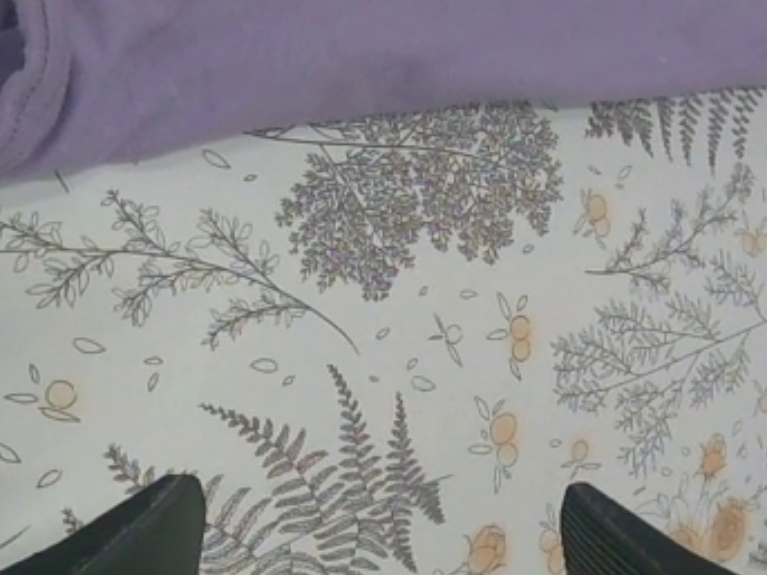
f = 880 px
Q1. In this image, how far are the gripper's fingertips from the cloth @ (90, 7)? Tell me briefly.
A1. The straight-line distance between the gripper tips and the cloth @ (90, 7) is 5.2 in.

